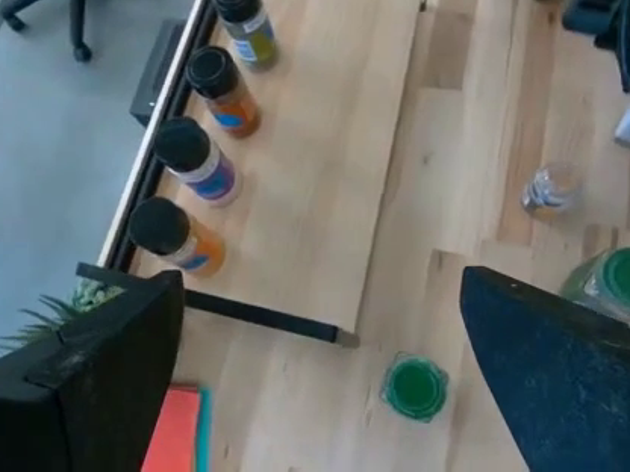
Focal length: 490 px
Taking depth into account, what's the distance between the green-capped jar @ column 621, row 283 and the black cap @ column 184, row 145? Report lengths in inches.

13.5 in

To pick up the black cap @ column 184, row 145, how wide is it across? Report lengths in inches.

1.8 in

